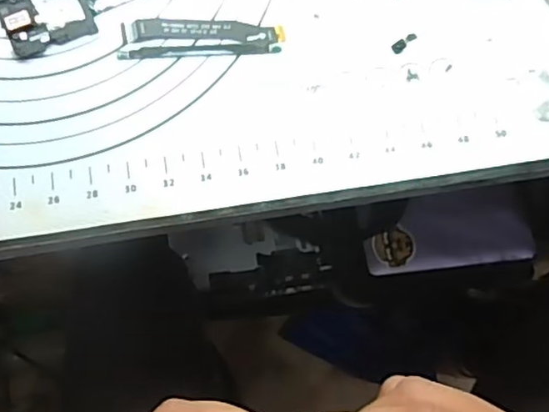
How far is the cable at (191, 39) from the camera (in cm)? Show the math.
Edge pixels: (121, 38), (284, 38)
Real size ≈ 9.1 cm
Size in the image = 284 - 121 = 163 px
Focal length ≈ 610 px
Distance from the camera = focal length * real size / size in the image = 610 * 9.1 / 163 = 34.1 cm
